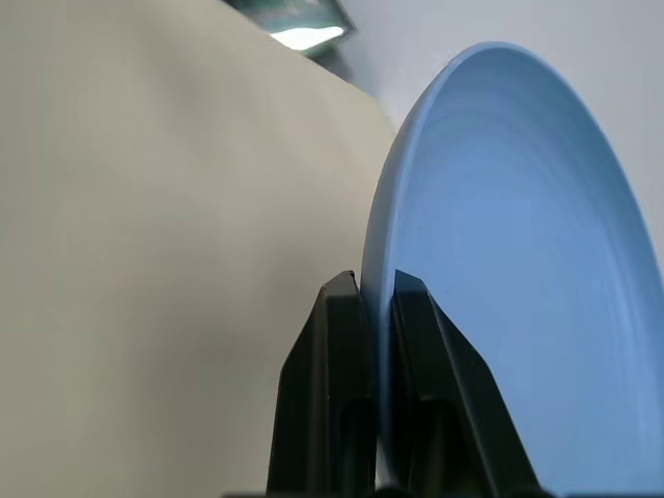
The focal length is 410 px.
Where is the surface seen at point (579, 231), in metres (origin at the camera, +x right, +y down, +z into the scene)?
(0.116, -0.008, 0.189)

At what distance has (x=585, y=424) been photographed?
16.7cm

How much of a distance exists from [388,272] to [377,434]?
28mm

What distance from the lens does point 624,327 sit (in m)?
0.194

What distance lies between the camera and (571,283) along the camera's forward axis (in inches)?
7.26

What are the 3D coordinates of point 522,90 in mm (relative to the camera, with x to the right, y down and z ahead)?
(72, -59, 151)

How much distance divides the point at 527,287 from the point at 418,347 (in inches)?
4.63

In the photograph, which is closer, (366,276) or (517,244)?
(366,276)

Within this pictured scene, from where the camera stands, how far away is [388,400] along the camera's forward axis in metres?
0.071

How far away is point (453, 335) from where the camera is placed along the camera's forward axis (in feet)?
0.231

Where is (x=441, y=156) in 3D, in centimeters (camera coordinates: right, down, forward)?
(3.6, -3.0, 13.0)

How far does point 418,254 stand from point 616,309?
0.133 meters

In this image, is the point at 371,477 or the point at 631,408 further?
the point at 631,408

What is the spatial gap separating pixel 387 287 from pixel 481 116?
9.6cm

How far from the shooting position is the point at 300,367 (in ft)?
0.218

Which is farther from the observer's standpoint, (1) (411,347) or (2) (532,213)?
(2) (532,213)

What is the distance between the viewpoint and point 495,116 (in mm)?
149

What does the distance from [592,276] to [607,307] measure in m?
0.017

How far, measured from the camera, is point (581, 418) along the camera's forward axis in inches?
6.59

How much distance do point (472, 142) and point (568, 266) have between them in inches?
3.32

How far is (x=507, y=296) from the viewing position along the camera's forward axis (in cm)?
15.5
